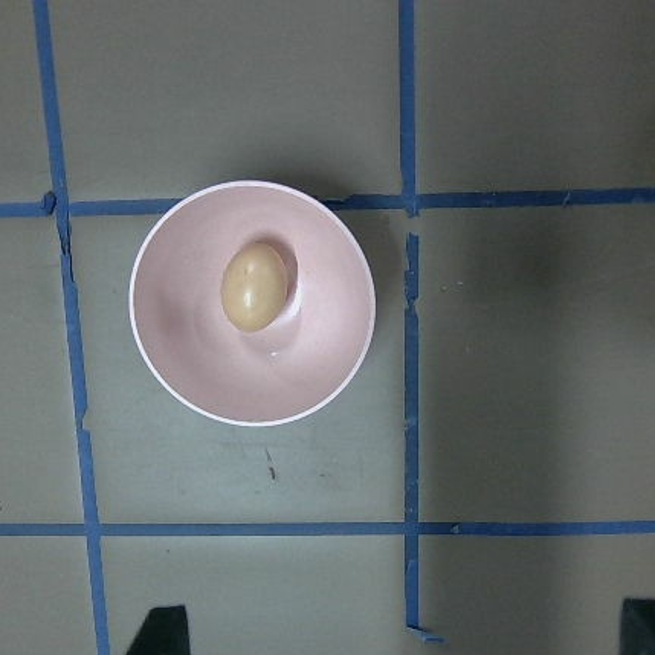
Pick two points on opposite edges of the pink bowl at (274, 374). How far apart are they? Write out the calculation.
Actual size: about 13.8 cm
Edge pixels: (252, 182), (252, 425)
Size in pixels = 425 - 182 = 243 px
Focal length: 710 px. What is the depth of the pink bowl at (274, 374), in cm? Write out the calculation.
Depth = focal length * actual size / size in pixels = 710 * 13.8 / 243 = 40.3 cm
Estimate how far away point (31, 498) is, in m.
0.492
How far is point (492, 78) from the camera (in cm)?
42.0
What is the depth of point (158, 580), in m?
0.504
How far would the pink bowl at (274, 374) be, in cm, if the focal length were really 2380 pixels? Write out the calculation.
Depth = focal length * actual size / size in pixels = 2380 * 13.8 / 243 = 135.2 cm
